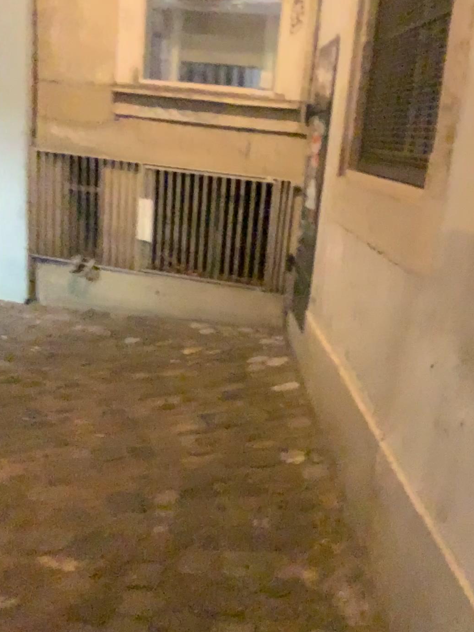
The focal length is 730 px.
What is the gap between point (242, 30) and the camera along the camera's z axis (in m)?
3.86

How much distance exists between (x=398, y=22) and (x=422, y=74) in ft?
1.44

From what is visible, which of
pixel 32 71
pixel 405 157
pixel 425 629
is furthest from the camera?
pixel 32 71

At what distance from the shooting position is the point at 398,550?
5.00 ft

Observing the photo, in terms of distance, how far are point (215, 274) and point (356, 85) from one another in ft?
5.12

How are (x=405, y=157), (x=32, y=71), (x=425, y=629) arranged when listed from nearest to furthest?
(x=425, y=629)
(x=405, y=157)
(x=32, y=71)

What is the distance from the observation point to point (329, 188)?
9.26 feet

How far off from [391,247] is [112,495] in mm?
1096

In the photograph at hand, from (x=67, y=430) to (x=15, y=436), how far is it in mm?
186

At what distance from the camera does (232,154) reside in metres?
3.81

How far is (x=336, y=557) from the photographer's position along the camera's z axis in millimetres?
1909

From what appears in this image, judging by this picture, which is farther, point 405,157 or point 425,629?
point 405,157

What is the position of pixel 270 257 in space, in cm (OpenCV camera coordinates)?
(18, -31, 386)

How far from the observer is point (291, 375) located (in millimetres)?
3201

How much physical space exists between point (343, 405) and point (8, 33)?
3.04 meters

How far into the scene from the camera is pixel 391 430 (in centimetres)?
172

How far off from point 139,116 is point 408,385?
2.77 metres

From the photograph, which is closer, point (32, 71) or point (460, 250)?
point (460, 250)

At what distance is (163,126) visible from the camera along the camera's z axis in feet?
12.8

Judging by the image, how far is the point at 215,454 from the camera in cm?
248

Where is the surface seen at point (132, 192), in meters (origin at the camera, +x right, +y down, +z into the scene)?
(-0.57, -0.68, 4.05)

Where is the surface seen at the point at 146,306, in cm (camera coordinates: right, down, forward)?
(-51, -6, 411)
